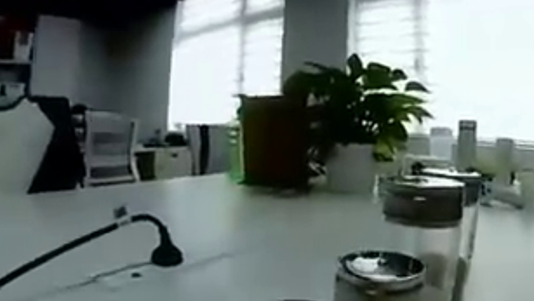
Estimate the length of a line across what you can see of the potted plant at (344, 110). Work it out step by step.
Real size ≈ 34.4 cm
Opposite edges: (296, 71), (396, 152)
Size in the image = √((396 − 296)² + (152 − 71)²) = 129 px
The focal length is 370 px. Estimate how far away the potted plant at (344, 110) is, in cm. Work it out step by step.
Distance = focal length × real size / size in the image = 370 × 34.4 / 129 = 98.7 cm
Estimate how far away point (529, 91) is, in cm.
201.5
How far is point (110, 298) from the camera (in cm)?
28.8
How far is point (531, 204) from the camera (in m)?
0.754
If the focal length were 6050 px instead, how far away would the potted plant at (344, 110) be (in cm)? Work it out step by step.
Distance = focal length × real size / size in the image = 6050 × 34.4 / 129 = 1613.3 cm
